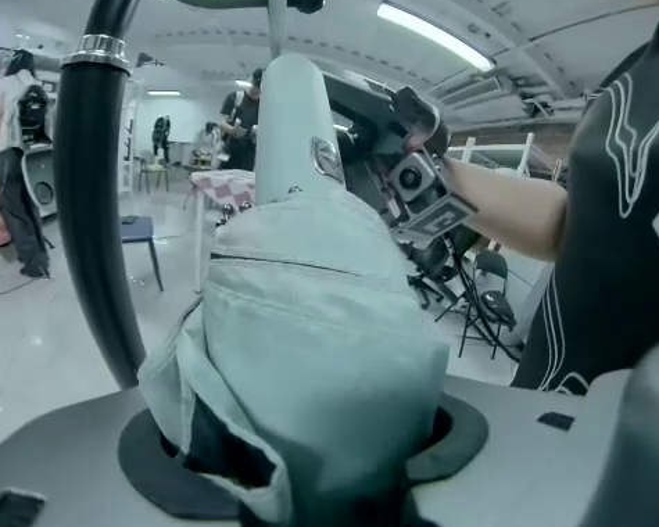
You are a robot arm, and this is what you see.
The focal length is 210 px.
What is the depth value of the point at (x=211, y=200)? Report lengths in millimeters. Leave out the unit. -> 997
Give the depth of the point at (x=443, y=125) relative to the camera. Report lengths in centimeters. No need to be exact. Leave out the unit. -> 15
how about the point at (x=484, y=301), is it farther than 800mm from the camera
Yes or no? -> Yes
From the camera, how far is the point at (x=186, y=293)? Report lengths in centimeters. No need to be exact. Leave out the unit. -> 117
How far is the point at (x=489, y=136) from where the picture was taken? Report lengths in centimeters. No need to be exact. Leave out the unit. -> 251
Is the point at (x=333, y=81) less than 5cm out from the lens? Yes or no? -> No
